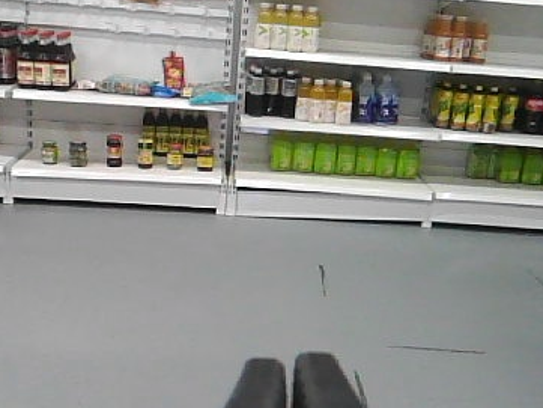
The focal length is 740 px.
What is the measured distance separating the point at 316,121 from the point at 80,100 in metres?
0.975

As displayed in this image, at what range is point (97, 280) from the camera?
7.923ft

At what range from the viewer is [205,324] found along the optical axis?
217.4 cm

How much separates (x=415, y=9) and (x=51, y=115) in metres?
1.684

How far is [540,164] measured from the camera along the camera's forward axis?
341.7 centimetres

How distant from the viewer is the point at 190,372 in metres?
1.909

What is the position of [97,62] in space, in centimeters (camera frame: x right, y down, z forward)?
(-77.0, -62.5, 334.0)

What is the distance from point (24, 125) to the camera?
3372 millimetres

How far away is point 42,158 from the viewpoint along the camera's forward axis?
3195mm

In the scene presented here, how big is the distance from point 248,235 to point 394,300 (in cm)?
73.2

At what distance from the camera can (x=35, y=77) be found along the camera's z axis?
3077mm

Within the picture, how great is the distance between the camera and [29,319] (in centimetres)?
212.0

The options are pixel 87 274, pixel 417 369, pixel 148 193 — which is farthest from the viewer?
pixel 148 193

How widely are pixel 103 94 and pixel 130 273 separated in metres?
0.944

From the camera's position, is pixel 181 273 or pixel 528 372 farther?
pixel 181 273

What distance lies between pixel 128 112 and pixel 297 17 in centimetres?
88.0

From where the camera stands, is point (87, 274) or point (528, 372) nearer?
point (528, 372)

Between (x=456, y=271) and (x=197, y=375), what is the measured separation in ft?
4.065

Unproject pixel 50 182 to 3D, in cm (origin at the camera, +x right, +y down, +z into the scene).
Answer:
(-90.3, -8.5, 308.3)

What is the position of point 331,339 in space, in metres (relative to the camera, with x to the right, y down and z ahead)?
(0.176, 0.395, 2.153)

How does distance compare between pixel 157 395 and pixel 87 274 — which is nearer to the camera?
pixel 157 395

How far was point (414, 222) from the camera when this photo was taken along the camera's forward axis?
3.260 meters

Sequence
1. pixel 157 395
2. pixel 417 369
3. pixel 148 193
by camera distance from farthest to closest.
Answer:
pixel 148 193 > pixel 417 369 > pixel 157 395
